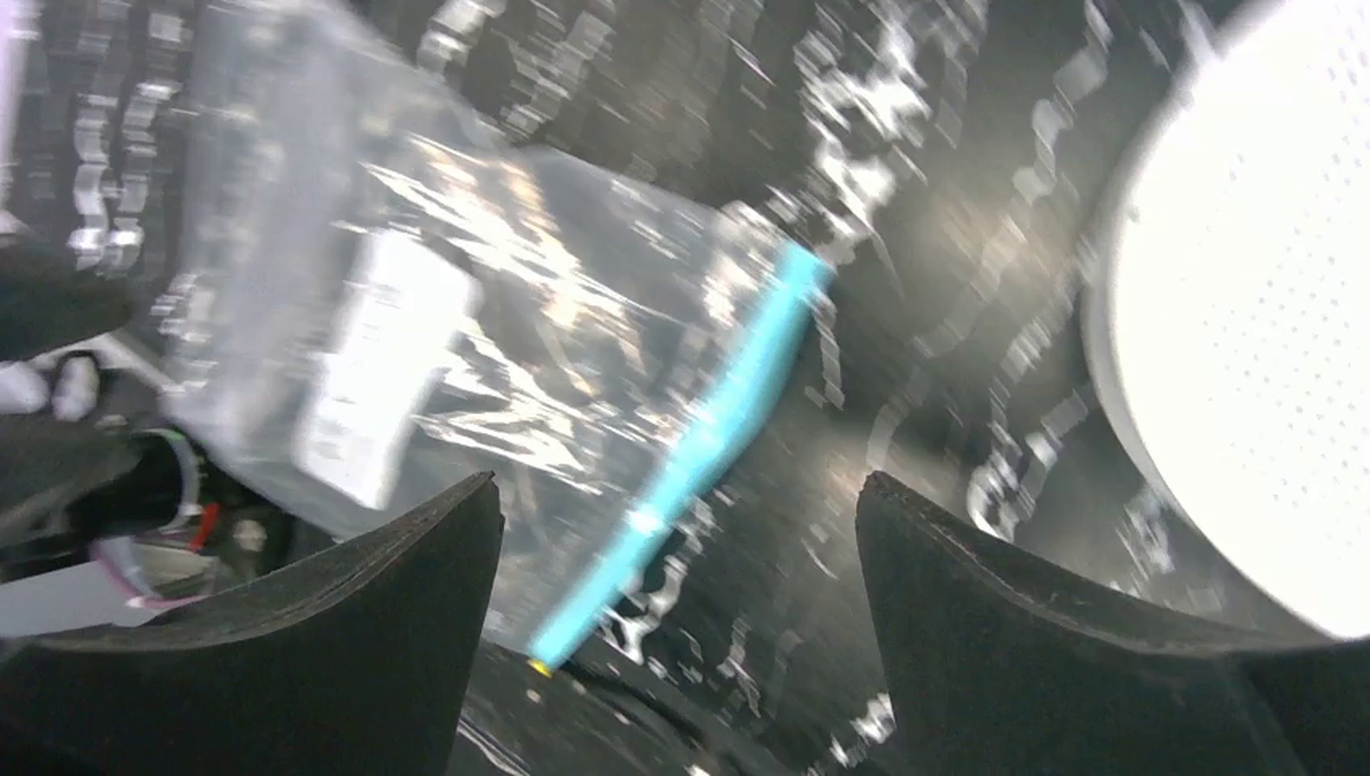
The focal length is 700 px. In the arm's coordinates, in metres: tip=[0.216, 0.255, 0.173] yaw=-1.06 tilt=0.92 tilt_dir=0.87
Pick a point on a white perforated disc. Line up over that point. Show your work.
White perforated disc: at (1239, 274)
Where the gripper would land: (835, 428)
Gap right in the image: about 0.121 m
Gap up in the image: about 0.049 m
Image right, in the arm's axes = (cos(yaw), sin(yaw)) = (cos(-1.06), sin(-1.06)) = (0.489, -0.872)
Image up, in the arm's axes = (-sin(yaw), cos(yaw)) = (0.872, 0.489)
Move = gap right * image right + gap up * image up = 0.121 * (0.489, -0.872) + 0.049 * (0.872, 0.489) = (0.102, -0.082) m
New position = tip + move = (0.216, 0.255) + (0.102, -0.082) = (0.318, 0.173) m
Length of the move = sqrt(0.102^2 + (-0.082)^2) = 0.131 m
Already lined up (within 0.02 m)? 0.131 >= 0.02, so no
